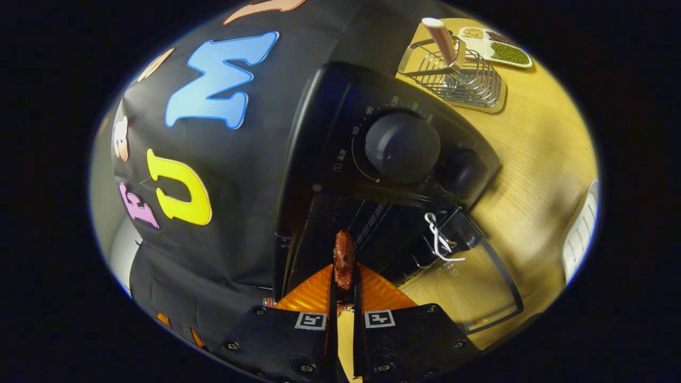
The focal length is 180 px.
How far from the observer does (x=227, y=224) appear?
0.48 meters

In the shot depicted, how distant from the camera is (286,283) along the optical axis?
16.0 cm

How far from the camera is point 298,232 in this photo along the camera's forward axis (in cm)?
10.3

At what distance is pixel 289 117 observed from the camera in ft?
1.11

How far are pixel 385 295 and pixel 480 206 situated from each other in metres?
0.15

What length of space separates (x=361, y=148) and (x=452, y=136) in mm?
62

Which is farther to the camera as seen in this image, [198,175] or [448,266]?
[198,175]

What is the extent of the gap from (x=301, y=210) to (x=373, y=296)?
0.242 ft

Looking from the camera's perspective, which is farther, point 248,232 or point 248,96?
point 248,232

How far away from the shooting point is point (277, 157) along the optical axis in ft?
1.28

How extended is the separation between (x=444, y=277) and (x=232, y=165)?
52.2cm

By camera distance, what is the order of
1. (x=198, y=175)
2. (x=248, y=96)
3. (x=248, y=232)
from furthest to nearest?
1. (x=248, y=232)
2. (x=198, y=175)
3. (x=248, y=96)

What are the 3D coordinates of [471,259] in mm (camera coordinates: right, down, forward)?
(150, 84, 140)

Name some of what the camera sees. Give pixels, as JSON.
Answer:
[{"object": "sectioned tray", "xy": [495, 45]}, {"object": "white tie", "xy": [439, 239]}, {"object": "wooden table", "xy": [537, 170]}, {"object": "electric oven", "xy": [372, 159]}, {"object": "wire rack", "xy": [463, 74]}, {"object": "big control knob", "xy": [403, 147]}]

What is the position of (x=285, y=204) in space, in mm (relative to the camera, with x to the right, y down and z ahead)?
(-30, 5, 87)

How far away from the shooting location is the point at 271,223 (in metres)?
0.51

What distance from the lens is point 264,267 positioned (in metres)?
0.63

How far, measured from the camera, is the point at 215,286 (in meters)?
0.60
